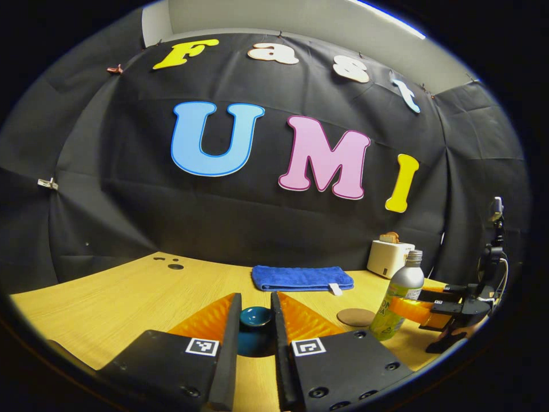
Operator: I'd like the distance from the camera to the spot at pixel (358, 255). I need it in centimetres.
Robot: The camera is 72.0 cm from the spot at pixel (358, 255).
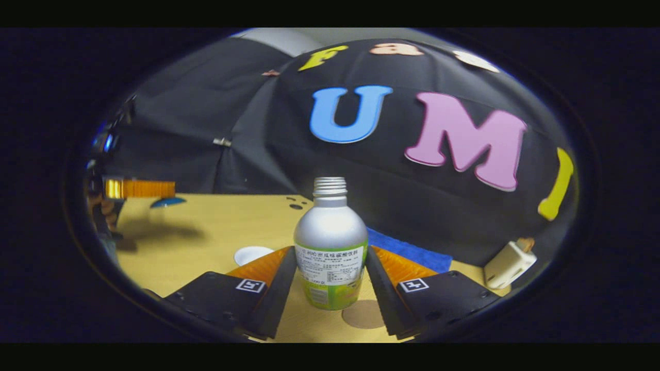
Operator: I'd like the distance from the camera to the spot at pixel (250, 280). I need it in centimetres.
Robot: The camera is 7.2 cm from the spot at pixel (250, 280).
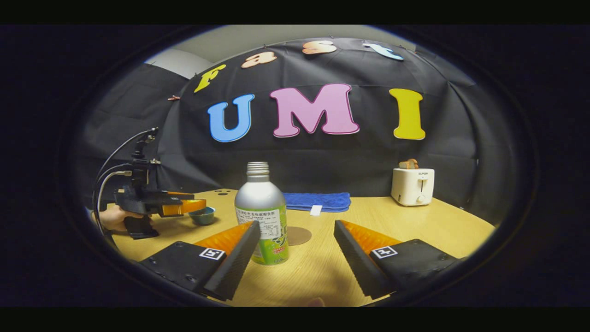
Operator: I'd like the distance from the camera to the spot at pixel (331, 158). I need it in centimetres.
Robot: The camera is 56.9 cm from the spot at pixel (331, 158).
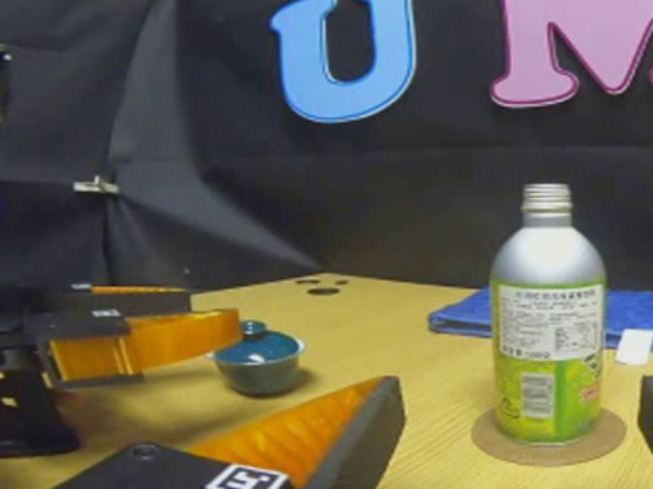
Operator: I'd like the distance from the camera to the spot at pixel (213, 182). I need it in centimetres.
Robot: The camera is 99.6 cm from the spot at pixel (213, 182).
